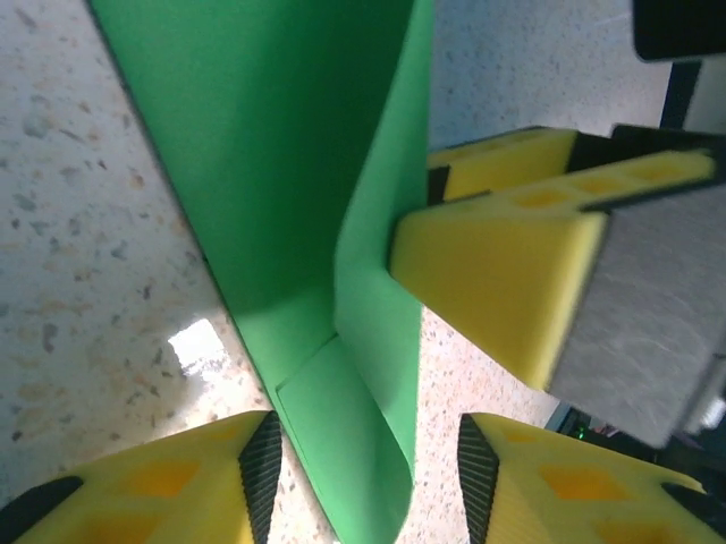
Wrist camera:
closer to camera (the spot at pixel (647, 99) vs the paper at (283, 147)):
paper at (283, 147)
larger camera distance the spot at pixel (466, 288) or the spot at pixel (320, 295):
spot at pixel (320, 295)
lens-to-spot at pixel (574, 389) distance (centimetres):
8.3
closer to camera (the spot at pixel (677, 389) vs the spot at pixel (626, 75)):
spot at pixel (677, 389)
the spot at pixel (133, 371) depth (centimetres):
8.6
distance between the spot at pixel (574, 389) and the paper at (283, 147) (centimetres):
7.9
